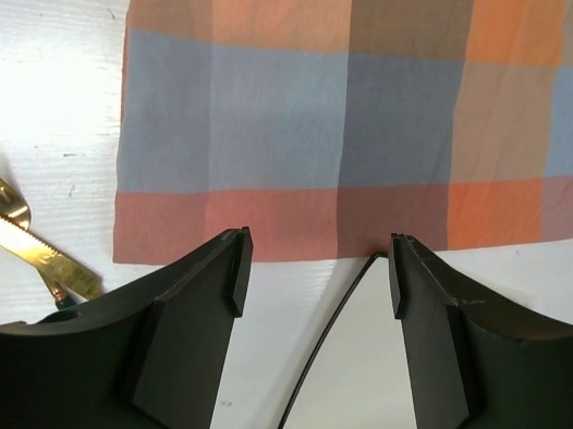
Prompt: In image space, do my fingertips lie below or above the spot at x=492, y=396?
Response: The fingertips appear above the spot at x=492, y=396 in the picture.

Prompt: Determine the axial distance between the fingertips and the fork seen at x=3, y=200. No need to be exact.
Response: 3 inches ahead.

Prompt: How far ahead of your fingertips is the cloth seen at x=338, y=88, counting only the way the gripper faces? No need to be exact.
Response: About 7 inches.

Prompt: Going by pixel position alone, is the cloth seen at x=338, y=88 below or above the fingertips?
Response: In the image, the cloth seen at x=338, y=88 is above the fingertips.

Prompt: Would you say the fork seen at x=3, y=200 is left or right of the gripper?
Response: The answer is left.

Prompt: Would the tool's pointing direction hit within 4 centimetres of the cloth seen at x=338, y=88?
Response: No.

